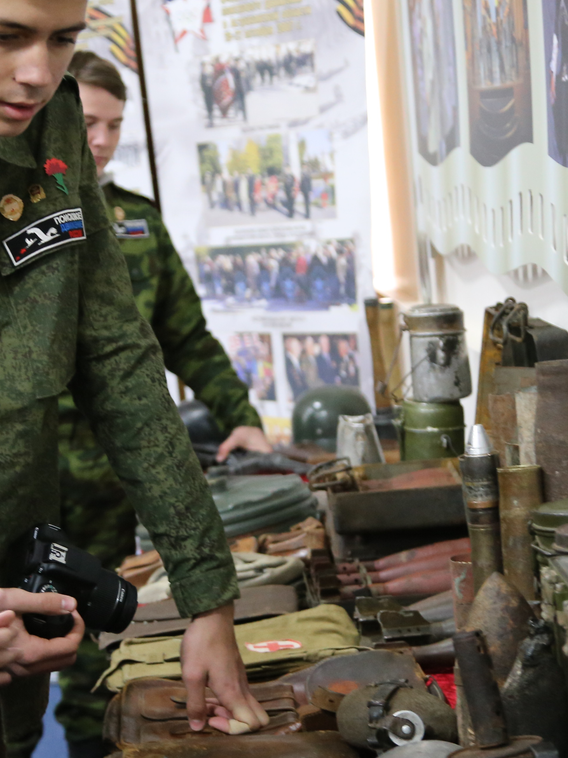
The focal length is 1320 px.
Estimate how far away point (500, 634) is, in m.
1.650
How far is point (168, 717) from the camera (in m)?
2.004
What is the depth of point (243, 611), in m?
2.539
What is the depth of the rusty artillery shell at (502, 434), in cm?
210.5
